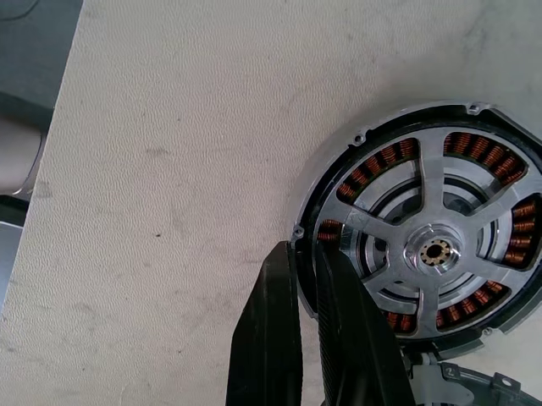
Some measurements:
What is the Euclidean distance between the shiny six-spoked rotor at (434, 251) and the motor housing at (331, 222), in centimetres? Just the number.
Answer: 3
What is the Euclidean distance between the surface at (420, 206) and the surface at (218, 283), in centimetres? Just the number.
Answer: 10
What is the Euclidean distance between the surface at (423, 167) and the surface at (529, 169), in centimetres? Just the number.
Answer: 3
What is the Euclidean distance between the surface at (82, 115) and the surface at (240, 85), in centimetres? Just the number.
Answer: 6
